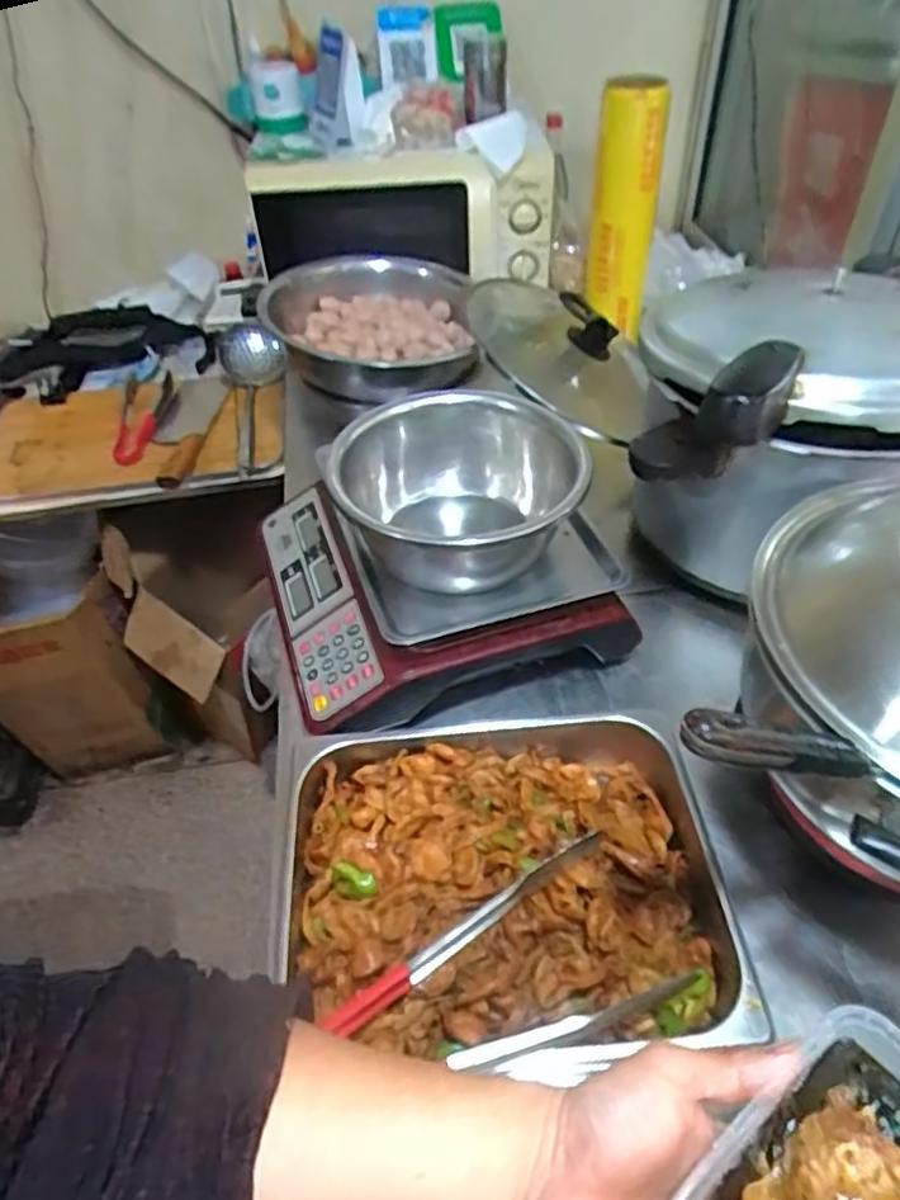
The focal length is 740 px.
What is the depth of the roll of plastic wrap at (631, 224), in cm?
108.2
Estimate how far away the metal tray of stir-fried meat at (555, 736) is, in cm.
56.4
